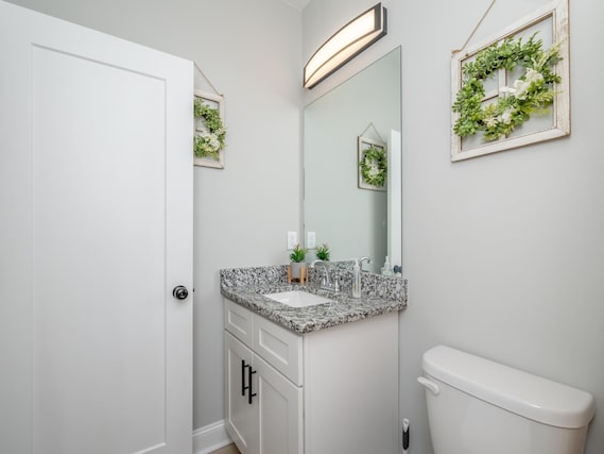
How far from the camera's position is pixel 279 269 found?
1.85m

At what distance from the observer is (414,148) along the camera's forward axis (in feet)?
4.27

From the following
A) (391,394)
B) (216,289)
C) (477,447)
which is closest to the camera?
(477,447)

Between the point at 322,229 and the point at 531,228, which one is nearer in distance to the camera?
the point at 531,228

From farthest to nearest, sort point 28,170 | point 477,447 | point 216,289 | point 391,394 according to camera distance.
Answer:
1. point 216,289
2. point 391,394
3. point 28,170
4. point 477,447

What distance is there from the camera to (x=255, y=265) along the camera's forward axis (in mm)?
1786

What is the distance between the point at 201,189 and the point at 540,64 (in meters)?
1.49

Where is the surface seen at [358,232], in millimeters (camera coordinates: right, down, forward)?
(308, 29, 1616)

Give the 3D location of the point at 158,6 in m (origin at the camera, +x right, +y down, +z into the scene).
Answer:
(-0.74, -1.13, 1.49)

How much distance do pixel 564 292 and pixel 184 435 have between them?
166cm

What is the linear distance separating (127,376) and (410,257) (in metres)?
1.36

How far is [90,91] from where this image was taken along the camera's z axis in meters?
1.18

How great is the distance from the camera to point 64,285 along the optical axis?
3.77 ft

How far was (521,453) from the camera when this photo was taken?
0.79 metres

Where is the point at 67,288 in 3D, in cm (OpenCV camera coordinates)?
(-94, 25, 116)

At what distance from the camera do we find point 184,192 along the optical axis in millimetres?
1392

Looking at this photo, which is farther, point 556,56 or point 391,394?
point 391,394

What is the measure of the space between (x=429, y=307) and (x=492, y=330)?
9.4 inches

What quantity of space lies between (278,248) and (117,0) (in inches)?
59.4

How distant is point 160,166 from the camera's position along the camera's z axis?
4.39 ft

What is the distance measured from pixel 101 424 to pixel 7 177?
1.06m

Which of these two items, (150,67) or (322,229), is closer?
(150,67)

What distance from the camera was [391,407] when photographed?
1.31 meters
